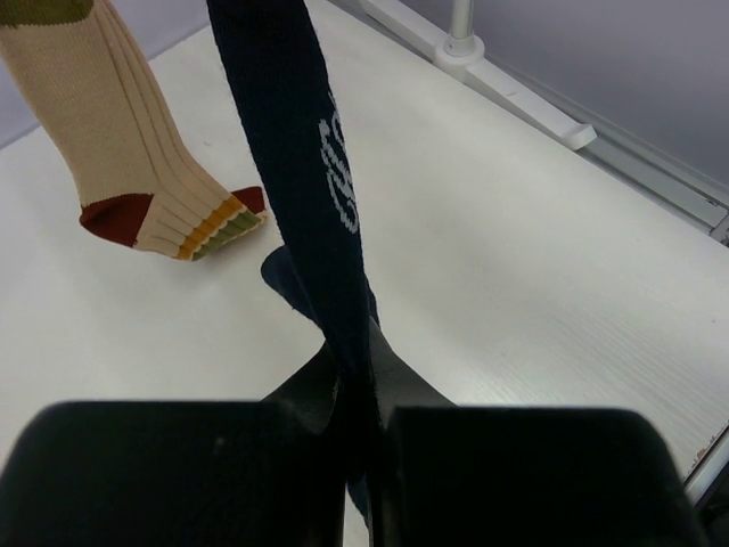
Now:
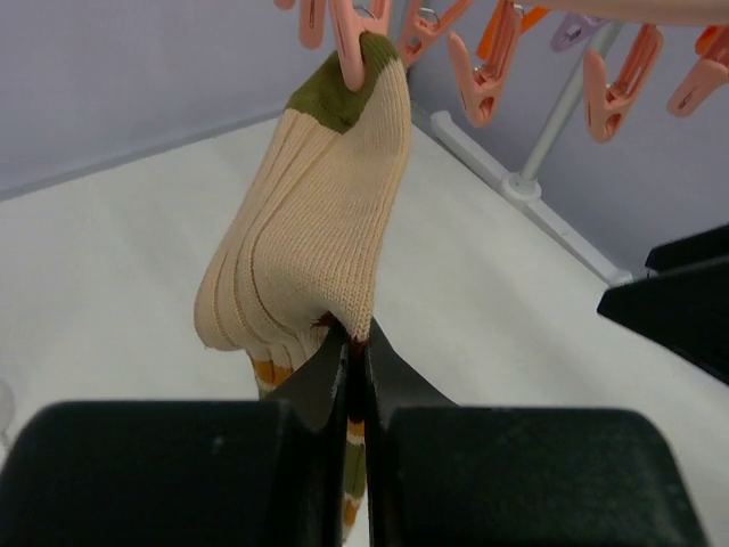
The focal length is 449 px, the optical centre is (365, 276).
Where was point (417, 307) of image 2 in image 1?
hidden
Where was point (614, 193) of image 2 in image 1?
[573, 26]
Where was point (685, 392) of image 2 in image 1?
[650, 257]
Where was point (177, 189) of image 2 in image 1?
hidden
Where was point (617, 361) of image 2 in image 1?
[564, 235]
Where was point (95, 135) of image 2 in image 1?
out of view
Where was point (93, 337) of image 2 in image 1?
[13, 304]
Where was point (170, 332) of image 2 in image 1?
[79, 287]
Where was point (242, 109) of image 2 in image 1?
[148, 40]
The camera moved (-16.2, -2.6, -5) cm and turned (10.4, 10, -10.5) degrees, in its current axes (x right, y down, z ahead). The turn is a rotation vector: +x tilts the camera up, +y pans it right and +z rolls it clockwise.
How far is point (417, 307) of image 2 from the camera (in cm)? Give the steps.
Match in image 1: hidden, so can't triangulate
Estimated depth ≈ 47.1 cm
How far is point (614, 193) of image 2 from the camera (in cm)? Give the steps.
Match in image 1: (573, 26)
Lens distortion: small
Corrected for the turn = (573, 26) rotated by (-10.4, -10, 10.5) degrees = (503, 165)
Parallax in x = 503 - 614 = -111 px
Pixels from centre = 503 - 365 = 138 px
Depth = (focal length · move right - pixels from centre · move ahead) / parallax = (449 · (-16.2) - 138 · (-5)) / (-111) = (-7273.8 - (-690)) / (-111) = -6583.8 / (-111) = 59.3 cm
